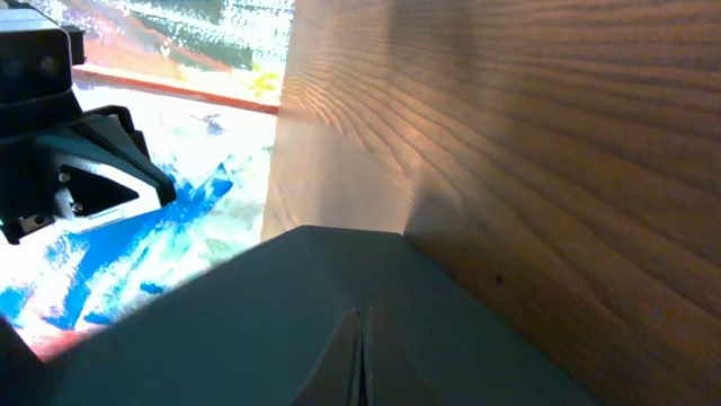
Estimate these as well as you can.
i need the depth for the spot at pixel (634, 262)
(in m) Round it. 0.13m.
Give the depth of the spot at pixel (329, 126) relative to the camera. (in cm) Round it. 49cm.
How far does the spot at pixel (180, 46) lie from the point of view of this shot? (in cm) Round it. 81cm.
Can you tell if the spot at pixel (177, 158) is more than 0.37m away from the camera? Yes.
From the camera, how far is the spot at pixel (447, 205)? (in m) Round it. 0.24m.
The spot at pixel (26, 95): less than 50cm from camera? Yes.
